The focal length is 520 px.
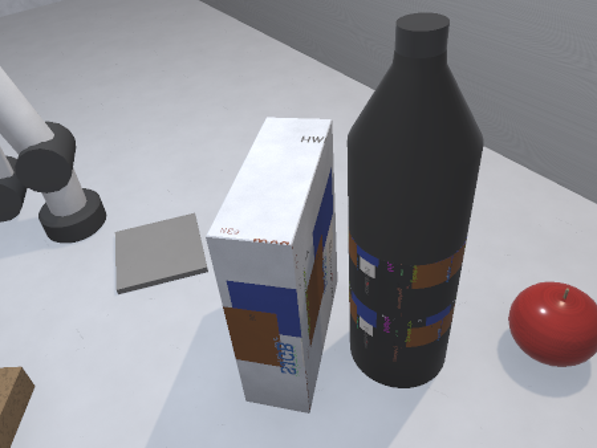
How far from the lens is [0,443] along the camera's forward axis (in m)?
0.432

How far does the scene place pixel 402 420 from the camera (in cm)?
44.9

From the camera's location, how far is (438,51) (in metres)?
0.300

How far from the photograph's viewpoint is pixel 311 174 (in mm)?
381

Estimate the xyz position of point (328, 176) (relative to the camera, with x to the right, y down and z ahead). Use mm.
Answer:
(25, -41, 447)

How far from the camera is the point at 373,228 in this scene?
1.190 ft

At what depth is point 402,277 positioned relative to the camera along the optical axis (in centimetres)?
38.0

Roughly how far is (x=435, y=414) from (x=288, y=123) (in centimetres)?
27.6

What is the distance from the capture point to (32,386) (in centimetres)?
48.7

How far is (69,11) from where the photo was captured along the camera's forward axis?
143.9 centimetres

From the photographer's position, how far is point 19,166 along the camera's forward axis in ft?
1.872

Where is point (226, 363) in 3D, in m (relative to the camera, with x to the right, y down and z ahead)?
(-0.070, 0.136, 0.501)

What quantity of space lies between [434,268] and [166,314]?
0.998ft

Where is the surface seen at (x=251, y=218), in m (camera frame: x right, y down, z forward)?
(-0.032, -0.004, 0.348)

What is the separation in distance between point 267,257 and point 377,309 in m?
0.120
